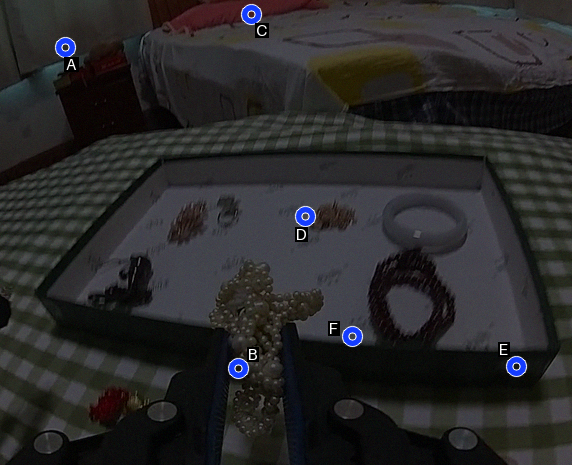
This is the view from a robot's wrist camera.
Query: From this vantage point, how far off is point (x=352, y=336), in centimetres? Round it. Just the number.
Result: 21
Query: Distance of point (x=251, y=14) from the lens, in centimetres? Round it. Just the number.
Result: 185
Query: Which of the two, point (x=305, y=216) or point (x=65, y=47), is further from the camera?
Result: point (x=65, y=47)
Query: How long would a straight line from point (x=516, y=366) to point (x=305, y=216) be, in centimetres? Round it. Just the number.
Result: 21
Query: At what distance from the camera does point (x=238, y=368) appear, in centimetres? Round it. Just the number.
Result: 12
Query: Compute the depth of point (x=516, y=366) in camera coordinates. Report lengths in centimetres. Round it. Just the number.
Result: 15
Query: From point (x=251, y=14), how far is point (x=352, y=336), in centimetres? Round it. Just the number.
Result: 210
